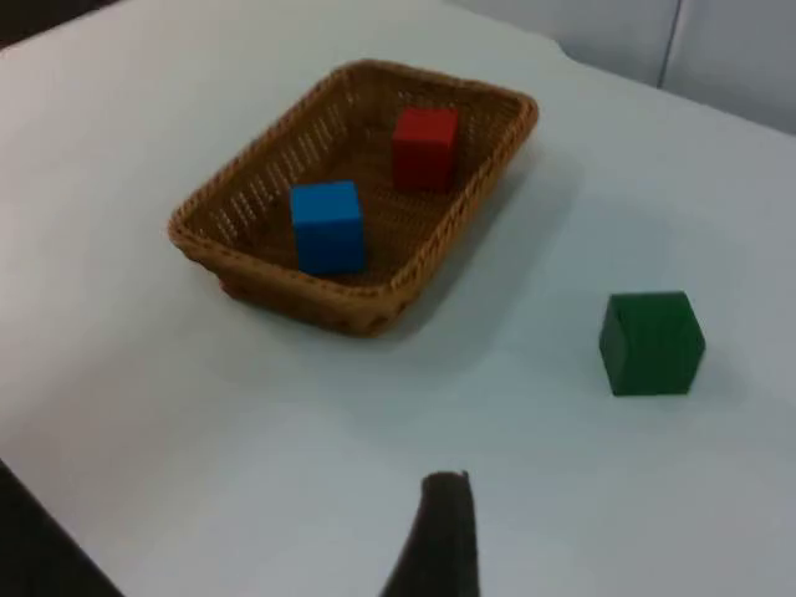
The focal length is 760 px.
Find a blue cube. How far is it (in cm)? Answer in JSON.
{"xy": [327, 214], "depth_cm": 54.7}
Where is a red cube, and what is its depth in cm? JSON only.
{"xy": [424, 136], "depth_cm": 61.9}
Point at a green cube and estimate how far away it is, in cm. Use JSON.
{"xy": [651, 338], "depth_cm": 47.1}
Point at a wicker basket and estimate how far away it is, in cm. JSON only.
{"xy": [230, 226], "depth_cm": 59.2}
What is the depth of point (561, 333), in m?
0.543
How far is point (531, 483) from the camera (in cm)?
45.8
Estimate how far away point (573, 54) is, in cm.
85.2
